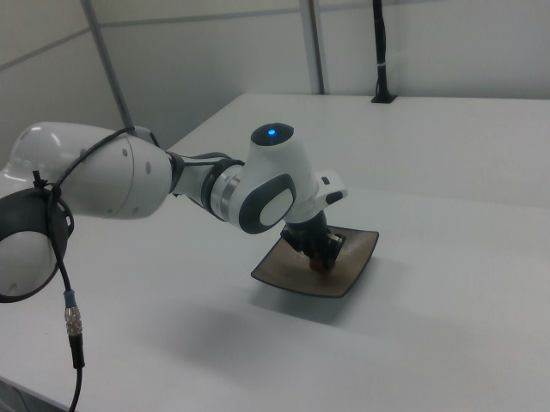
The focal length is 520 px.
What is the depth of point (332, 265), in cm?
104.6
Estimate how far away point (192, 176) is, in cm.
84.4
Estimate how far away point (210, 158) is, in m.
0.875
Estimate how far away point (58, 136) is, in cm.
56.4
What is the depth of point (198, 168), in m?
0.851
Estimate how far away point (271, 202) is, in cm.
80.5
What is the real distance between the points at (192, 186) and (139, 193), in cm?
22.8
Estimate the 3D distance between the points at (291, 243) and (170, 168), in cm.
42.2
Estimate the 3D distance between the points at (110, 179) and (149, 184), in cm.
5.2
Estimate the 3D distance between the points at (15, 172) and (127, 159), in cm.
12.0
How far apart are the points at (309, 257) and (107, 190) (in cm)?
54.0
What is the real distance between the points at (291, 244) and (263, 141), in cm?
29.9
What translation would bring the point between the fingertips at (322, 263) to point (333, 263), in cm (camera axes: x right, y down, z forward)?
1.9, -0.2, -2.1
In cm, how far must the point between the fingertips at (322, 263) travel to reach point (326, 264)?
3.0
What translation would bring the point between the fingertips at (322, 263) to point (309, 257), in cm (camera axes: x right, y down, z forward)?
-2.8, -1.4, -1.8
